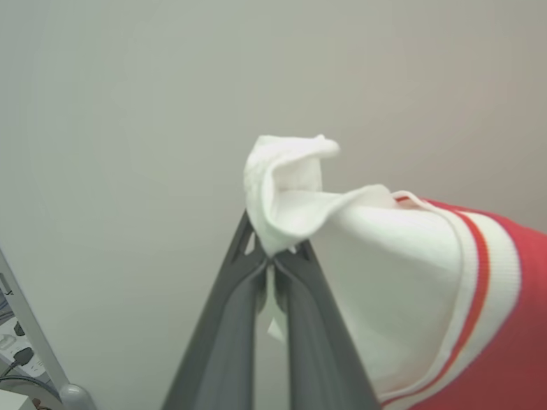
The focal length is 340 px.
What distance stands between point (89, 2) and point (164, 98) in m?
0.083

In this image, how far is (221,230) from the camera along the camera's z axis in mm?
325

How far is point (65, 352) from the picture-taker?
0.428 m

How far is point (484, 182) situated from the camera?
0.298m

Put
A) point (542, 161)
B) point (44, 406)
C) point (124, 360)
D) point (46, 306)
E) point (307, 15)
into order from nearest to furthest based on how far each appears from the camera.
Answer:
point (307, 15) < point (542, 161) < point (46, 306) < point (124, 360) < point (44, 406)

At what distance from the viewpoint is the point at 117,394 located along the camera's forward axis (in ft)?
1.534

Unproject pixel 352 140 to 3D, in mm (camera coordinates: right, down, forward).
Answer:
(64, -53, 278)

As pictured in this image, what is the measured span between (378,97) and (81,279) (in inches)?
13.64

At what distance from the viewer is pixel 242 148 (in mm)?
281

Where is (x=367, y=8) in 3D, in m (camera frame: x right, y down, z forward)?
(0.065, -0.135, 0.230)

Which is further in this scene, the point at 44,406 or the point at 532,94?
the point at 44,406

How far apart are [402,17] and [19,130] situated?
0.317 metres

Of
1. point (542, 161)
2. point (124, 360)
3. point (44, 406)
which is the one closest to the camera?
point (542, 161)

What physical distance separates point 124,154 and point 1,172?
0.124 meters

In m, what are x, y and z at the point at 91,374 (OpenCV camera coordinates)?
(-0.242, 0.226, 0.448)

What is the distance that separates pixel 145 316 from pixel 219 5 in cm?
33.0

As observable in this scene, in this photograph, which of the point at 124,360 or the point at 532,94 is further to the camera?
the point at 124,360

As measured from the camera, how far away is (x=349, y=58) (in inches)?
9.70

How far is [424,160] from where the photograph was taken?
0.288 m

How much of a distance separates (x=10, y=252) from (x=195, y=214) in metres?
0.213

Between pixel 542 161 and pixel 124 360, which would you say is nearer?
pixel 542 161

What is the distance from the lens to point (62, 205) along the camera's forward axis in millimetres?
313

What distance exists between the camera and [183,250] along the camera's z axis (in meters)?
0.338
